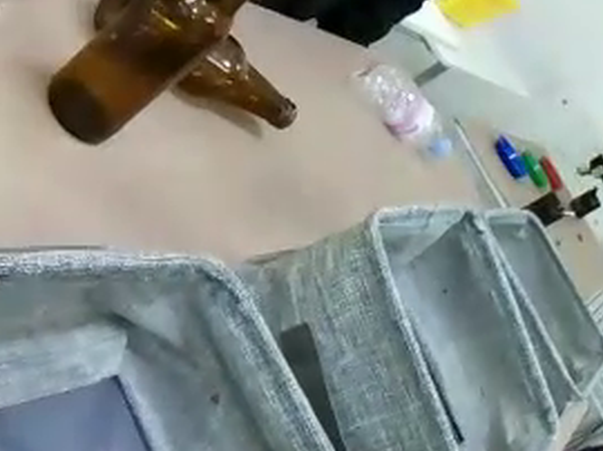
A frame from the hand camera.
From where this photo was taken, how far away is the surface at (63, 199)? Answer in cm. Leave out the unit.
44.8
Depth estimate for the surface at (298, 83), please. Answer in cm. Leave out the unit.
83.3
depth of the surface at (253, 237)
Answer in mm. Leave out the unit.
594
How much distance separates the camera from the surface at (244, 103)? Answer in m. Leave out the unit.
0.659
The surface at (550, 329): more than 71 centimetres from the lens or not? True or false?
True
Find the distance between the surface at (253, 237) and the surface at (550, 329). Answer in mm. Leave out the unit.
580
